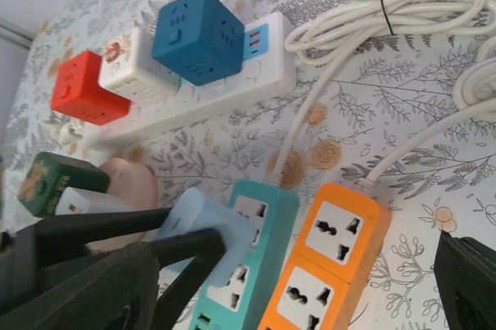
Scanning the image like a line of English text, which would you come to first, the orange power strip at (x=317, y=292) or the light blue plug at (x=196, y=214)? Return JSON.
Answer:
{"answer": "the light blue plug"}
Relative to the white charger at (x=133, y=76), is steering to the right a move toward or away from it? Return JSON.
Answer:
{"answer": "away from"}
A mislabeled point sits on the white charger at (x=133, y=76) although it was supposed to mark the teal power strip at (x=230, y=305). Is the mistake an offset to the left or right? Return JSON.
Answer:
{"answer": "left"}
Which word, left or right, makes 'the light blue plug at (x=196, y=214) is not to the ___ of the gripper' true from the camera's view? Return JSON.
Answer:
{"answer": "right"}
